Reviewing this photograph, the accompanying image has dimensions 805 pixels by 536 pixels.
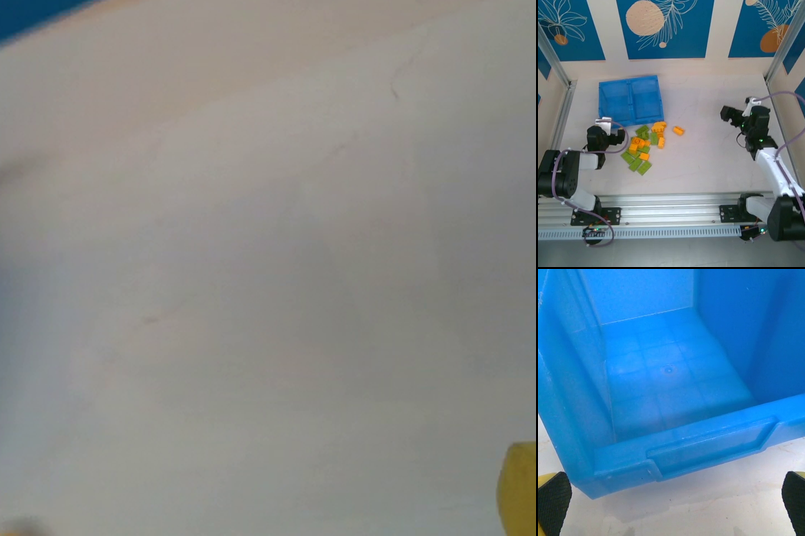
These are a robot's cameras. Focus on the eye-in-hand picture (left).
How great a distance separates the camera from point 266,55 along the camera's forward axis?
49.8 centimetres

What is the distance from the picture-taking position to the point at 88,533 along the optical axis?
1.060 feet

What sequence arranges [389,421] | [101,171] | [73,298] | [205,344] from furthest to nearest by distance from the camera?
[101,171]
[73,298]
[205,344]
[389,421]

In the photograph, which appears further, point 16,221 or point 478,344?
point 16,221

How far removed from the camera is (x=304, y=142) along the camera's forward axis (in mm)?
442

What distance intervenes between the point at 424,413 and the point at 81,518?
0.209 metres

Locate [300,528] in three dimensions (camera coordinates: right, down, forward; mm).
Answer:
(16, 131, 286)

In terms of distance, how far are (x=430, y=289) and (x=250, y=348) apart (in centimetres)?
11.3

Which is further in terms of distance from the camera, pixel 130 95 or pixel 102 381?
pixel 130 95

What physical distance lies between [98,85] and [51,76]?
43 millimetres

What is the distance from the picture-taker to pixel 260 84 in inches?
19.88

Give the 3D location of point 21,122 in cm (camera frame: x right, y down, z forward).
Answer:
(-24.5, -14.4, 54.0)

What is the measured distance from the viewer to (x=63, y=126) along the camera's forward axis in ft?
1.795

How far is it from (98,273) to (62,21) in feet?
0.709

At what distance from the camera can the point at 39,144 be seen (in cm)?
56.3

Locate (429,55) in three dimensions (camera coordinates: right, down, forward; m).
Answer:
(0.125, -0.166, 0.447)

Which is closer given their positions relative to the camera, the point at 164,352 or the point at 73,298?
the point at 164,352

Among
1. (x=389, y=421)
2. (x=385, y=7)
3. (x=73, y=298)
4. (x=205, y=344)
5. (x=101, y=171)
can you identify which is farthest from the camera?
(x=101, y=171)

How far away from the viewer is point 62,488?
34.6cm

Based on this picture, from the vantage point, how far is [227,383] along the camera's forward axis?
1.140 ft

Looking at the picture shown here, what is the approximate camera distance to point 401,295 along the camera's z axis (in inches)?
13.38

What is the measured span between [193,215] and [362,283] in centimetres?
15.5

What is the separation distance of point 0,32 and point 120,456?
0.366m
